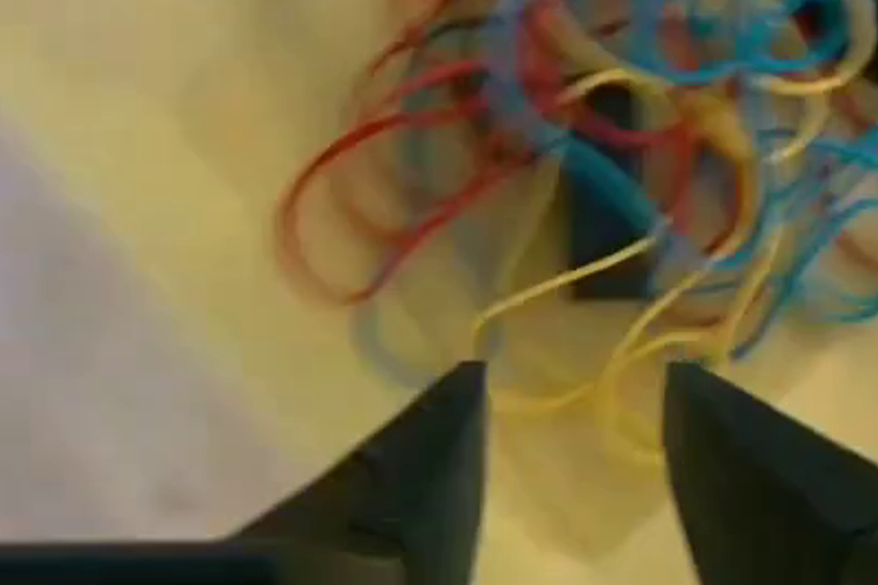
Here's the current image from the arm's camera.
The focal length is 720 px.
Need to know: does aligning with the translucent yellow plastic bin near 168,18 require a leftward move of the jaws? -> Yes
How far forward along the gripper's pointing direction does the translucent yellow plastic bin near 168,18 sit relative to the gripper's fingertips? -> 10.1 cm
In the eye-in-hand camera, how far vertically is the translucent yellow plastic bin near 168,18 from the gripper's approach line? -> Up: 5.4 cm
